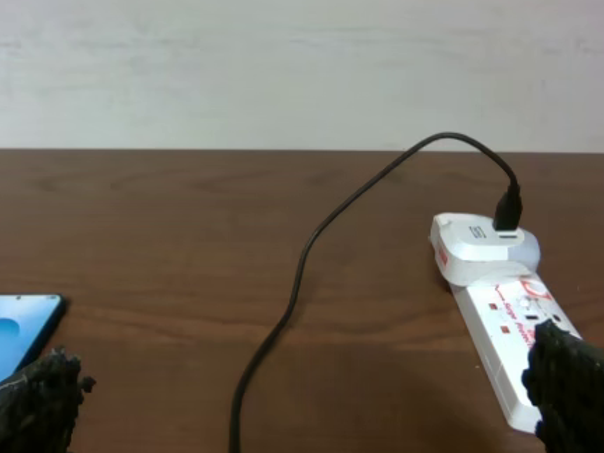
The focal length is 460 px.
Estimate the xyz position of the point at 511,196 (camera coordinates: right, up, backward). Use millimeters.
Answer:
(154, 22, -340)

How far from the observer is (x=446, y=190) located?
530 millimetres

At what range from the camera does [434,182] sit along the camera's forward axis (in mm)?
548

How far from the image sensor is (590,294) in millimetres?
377

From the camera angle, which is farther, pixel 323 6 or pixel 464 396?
pixel 323 6

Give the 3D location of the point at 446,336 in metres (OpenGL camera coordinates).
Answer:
(0.105, -0.080, -0.335)

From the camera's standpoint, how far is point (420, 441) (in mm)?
266

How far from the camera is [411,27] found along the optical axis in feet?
1.764

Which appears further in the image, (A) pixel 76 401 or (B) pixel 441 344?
(B) pixel 441 344

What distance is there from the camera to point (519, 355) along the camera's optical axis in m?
0.287

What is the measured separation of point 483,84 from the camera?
572 millimetres

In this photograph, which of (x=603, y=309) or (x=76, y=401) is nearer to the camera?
(x=76, y=401)

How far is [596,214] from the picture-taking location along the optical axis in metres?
0.488

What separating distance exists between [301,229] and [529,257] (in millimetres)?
206

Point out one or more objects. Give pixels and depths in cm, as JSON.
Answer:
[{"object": "pale wall", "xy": [290, 52], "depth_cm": 55.3}]

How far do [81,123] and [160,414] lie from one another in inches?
18.49

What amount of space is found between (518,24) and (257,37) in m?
0.308

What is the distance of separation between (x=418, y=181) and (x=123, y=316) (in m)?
0.367
